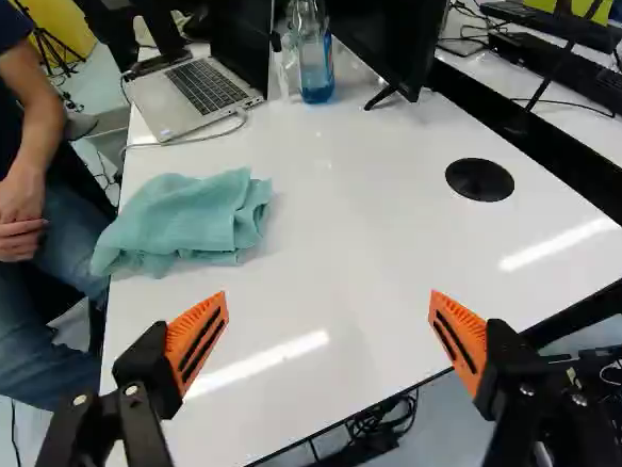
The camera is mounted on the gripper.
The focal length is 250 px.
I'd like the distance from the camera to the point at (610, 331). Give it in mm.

833 millimetres.

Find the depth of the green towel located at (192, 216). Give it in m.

0.304 metres.

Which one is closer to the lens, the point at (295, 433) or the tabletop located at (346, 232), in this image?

The point at (295, 433).

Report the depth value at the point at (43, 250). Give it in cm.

60.5 centimetres.

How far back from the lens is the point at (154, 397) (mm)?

110 millimetres.

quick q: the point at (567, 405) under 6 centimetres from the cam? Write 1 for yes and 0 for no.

0

